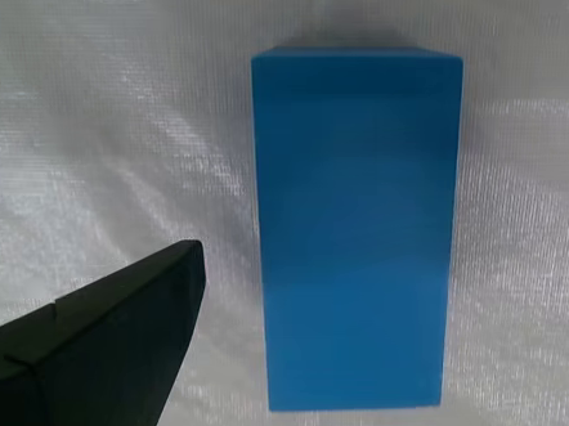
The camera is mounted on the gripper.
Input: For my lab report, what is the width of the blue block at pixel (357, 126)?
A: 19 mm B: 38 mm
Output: B
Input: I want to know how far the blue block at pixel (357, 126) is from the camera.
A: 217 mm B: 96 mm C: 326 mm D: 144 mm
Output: B
